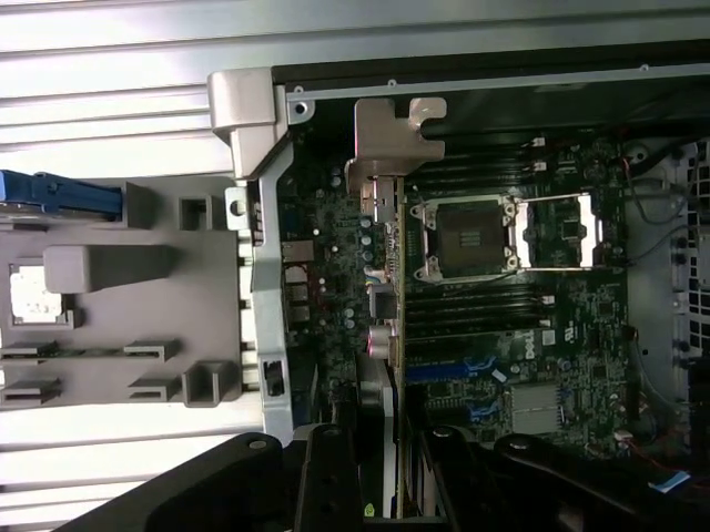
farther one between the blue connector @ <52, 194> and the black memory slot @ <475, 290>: The black memory slot
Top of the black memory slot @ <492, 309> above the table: 0.020 m
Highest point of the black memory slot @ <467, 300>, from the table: 0.018 m
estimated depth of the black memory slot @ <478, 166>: 0.382 m
